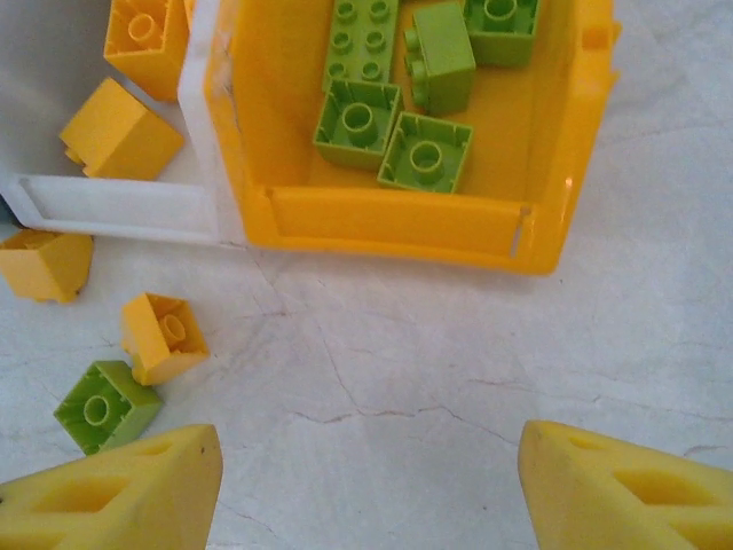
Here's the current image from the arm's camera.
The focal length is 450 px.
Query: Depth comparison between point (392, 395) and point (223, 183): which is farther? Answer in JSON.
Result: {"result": "point (392, 395)"}
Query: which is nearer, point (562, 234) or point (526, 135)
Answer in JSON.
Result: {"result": "point (562, 234)"}
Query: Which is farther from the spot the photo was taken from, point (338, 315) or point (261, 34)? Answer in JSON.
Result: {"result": "point (338, 315)"}
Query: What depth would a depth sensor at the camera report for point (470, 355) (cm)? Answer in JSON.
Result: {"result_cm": 19.0}
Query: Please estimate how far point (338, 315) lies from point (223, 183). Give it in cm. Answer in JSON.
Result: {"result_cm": 7.6}
